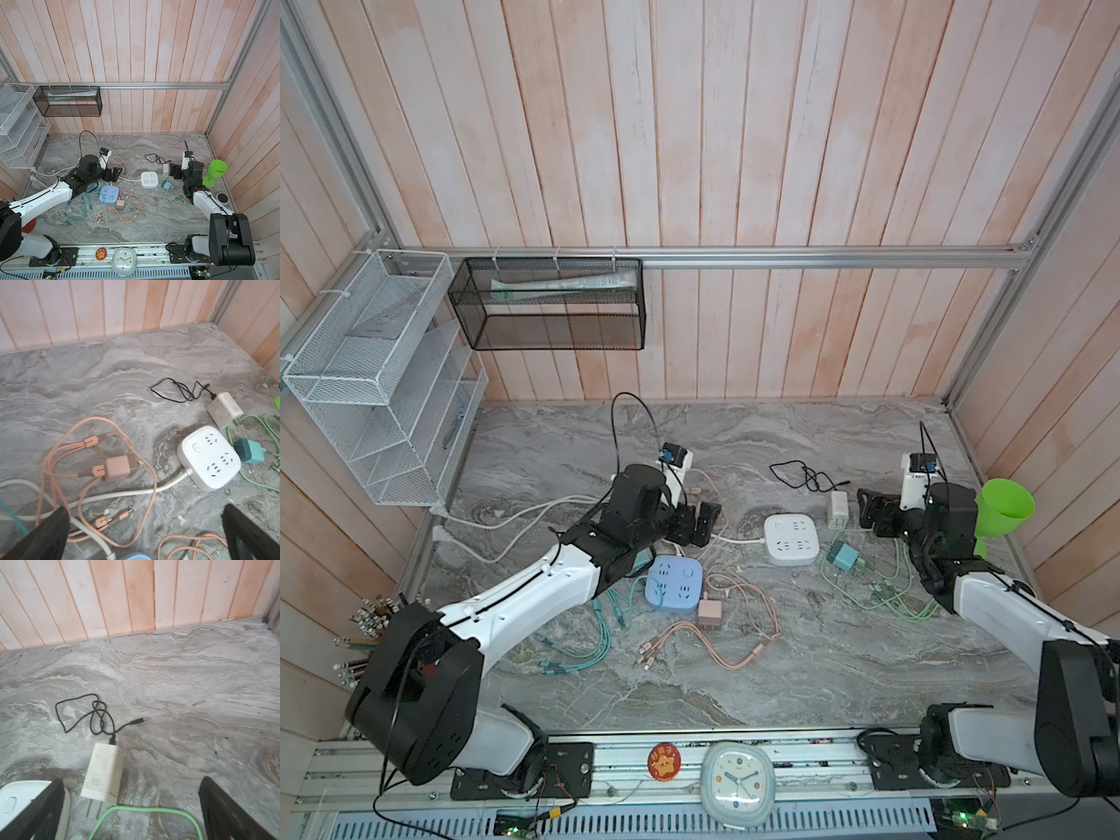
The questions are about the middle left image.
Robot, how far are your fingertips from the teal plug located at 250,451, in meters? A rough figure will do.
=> 0.31 meters
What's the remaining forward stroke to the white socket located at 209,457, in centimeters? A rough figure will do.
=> 17 centimeters
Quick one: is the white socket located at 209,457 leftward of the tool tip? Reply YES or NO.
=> NO
